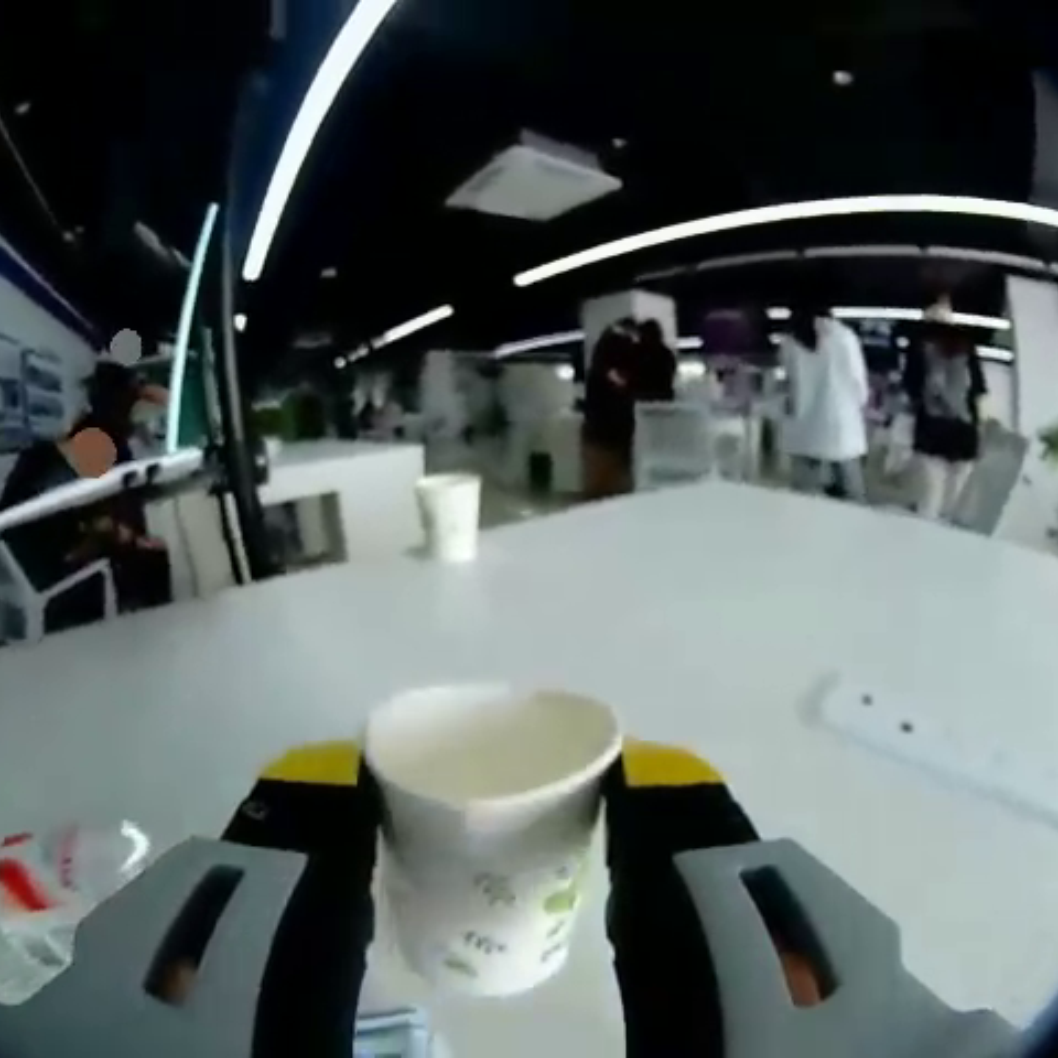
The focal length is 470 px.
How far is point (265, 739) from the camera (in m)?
0.22
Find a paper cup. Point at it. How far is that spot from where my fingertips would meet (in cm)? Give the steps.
Where the fingertips would meet: at (523, 727), depth ≈ 12.8 cm
Paper cup: at (450, 497), depth ≈ 46.9 cm
Ahead = object depth - fingertip depth = 46.9 - 12.8 = 34.1 cm
Right of the fingertips ≈ -4.6 cm
Down from the fingertips ≈ -9.6 cm
Distance = sqrt(ahead^2 + right^2 + down^2) = sqrt(34.1^2 + (-4.6)^2 + (-9.6)^2) = 35.7 cm
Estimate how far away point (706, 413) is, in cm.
218.8
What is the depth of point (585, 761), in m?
0.09
